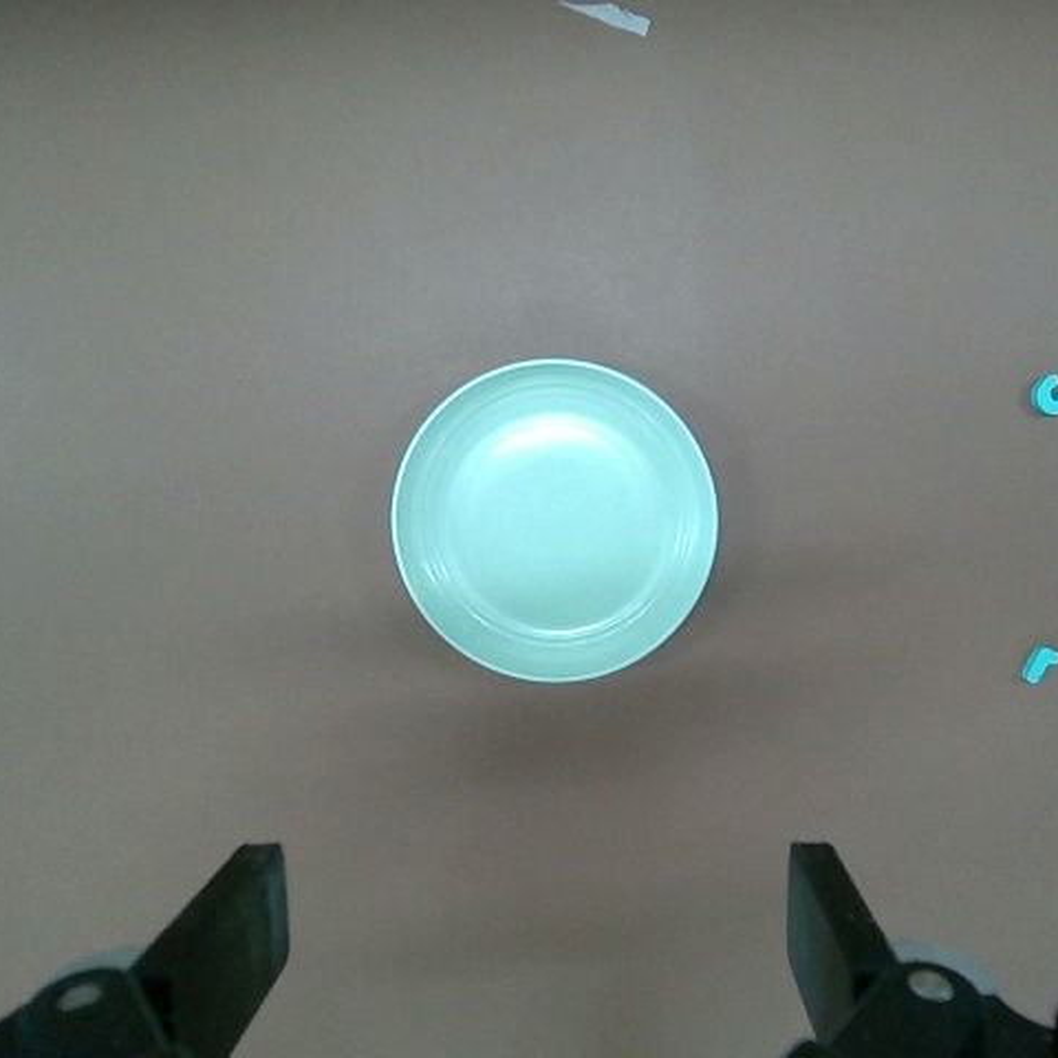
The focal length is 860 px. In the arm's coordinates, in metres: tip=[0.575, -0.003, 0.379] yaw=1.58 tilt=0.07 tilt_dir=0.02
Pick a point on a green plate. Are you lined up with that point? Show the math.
Green plate: at (556, 521)
Where the gripper would land: (576, 542)
Gap right in the image ≈ -0.012 m
Gap up in the image ≈ 0.014 m
Image right, in the arm's axes = (cos(yaw), sin(yaw)) = (cos(1.58), sin(1.58)) = (-0.009, 1.000)
Image up, in the arm's axes = (-sin(yaw), cos(yaw)) = (-1.000, -0.009)
Move = gap right × image right + gap up × image up = -0.012 × (-0.009, 1.000) + 0.014 × (-1.000, -0.009) = (-0.014, -0.012) m
Target = tip + move = (0.575, -0.003) + (-0.014, -0.012) = (0.561, -0.015) m
Length of the move = √((-0.014)² + (-0.012)²) = 0.018 m
Lined up (within 0.02 m)? 0.018 < 0.02, so yes
